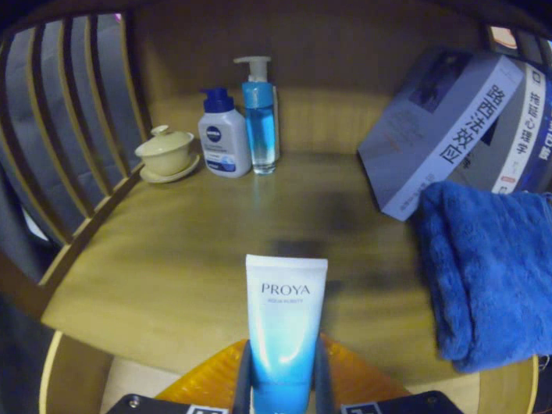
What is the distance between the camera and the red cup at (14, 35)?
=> Can't see any red cup.
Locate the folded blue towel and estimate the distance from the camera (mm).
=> (500, 274), 118 millimeters
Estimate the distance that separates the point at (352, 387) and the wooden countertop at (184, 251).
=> 203 millimeters.
